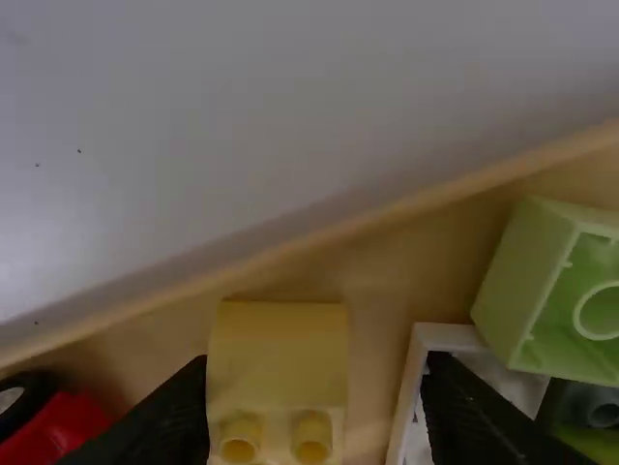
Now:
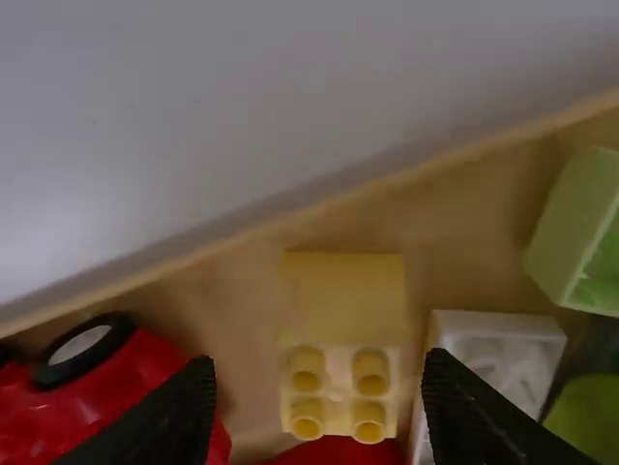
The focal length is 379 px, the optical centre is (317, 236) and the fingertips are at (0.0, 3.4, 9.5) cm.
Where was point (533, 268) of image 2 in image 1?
[482, 326]
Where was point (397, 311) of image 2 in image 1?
[339, 368]
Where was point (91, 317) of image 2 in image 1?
[2, 376]
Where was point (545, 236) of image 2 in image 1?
[492, 290]
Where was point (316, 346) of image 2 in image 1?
[252, 410]
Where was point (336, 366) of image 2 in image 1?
[273, 434]
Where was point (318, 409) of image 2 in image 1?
out of view
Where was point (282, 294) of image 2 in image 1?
[216, 352]
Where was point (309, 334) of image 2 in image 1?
[244, 397]
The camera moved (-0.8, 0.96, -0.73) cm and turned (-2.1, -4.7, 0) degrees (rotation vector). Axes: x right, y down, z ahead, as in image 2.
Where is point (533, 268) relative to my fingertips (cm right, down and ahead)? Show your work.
Same point in image 1: (482, 326)
Lens distortion: small
Without the rotation = (482, 326) rotated by (2.1, 4.7, 0) degrees = (519, 315)
Disparity in y = 315 − 268 = 47 px
Pixels from centre = 315 − 236 = 79 px
Depth = (focal length × move down − pixels from centre × move ahead) ÷ disparity = (379 × 0.96 − 79 × (-0.73)) ÷ 47 = (363.84 − (-57.67)) ÷ 47 = 421.51 ÷ 47 = 9.0 cm
Right of the camera = (x − centre x) × depth ÷ focal length = (533 − 317) × 9.0 ÷ 379 = 5.1 cm
Down from the camera = (y − centre y) × depth ÷ focal length = (268 − 236) × 9.0 ÷ 379 = 0.8 cm
From the fingertips = (right, down, depth) − fingertips = (5.1, 0.8, 9.0) − (0.0, 3.4, 9.5) = (5.1, -2.6, -0.5) cm
Is that point where the fingertips would close? no
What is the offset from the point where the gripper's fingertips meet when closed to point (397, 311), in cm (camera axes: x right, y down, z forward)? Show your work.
Same point in image 1: (339, 368)
Lens distortion: small
Without the rotation = (339, 368) rotated by (2.1, 4.7, 0) degrees = (370, 354)
Disparity in y = 354 − 311 = 43 px
Pixels from centre = 354 − 236 = 118 px
Depth = (focal length × move down − pixels from centre × move ahead) ÷ disparity = (379 × 0.96 − 118 × (-0.73)) ÷ 43 = (363.84 − (-86.14)) ÷ 43 = 449.98 ÷ 43 = 10.5 cm
Right of the camera = (x − centre x) × depth ÷ focal length = (397 − 317) × 10.5 ÷ 379 = 2.2 cm
Down from the camera = (y − centre y) × depth ÷ focal length = (311 − 236) × 10.5 ÷ 379 = 2.1 cm
From the fingertips = (right, down, depth) − fingertips = (2.2, 2.1, 10.5) − (0.0, 3.4, 9.5) = (2.2, -1.3, 1.0) cm
Is that point where the fingertips would close? no
